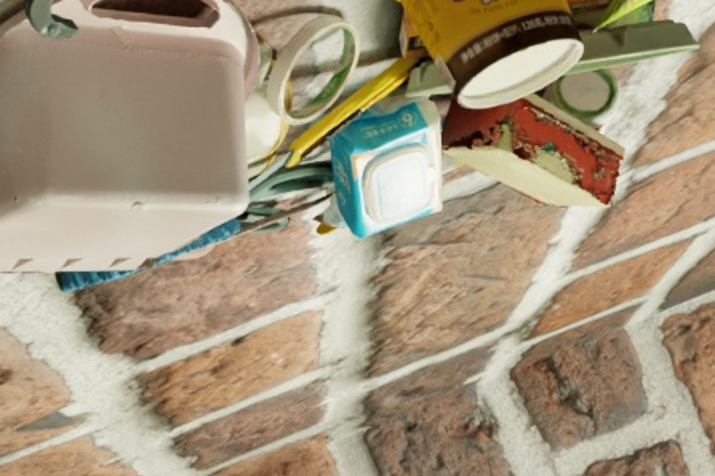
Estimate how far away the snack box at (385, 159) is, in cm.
137.6
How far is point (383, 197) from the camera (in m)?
1.396
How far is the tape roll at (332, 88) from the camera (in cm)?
106.5
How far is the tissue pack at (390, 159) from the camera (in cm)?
126.0
